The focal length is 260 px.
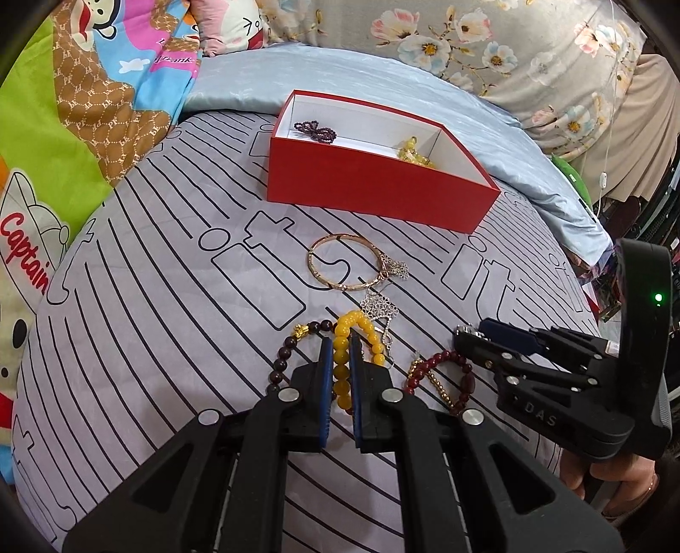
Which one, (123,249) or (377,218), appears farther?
(377,218)

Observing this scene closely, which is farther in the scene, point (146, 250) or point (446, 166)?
point (446, 166)

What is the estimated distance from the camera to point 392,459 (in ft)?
0.42

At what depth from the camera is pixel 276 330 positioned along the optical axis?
0.528 feet

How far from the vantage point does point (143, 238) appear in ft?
0.56

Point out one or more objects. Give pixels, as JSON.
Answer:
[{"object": "thin gold bangle", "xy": [347, 266]}, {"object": "yellow bead bracelet", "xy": [342, 370]}, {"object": "dark red bead bracelet", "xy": [442, 374]}]

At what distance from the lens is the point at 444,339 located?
18.5cm

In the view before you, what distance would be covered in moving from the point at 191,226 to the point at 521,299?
0.33 m

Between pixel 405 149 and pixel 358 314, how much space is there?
0.30 metres

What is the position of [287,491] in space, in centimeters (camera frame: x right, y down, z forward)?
(-2.8, 11.7, 10.4)

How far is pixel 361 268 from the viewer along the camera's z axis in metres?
0.21

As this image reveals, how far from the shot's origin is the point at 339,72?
1.765ft

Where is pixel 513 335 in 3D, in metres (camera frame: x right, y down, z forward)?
(0.134, 0.046, 0.167)

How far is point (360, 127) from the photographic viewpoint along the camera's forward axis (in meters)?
0.33

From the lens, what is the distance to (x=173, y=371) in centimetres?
12.7

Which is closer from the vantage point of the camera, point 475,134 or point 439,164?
point 439,164

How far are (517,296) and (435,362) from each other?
0.15 meters

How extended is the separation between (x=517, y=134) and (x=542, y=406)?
118.4 centimetres
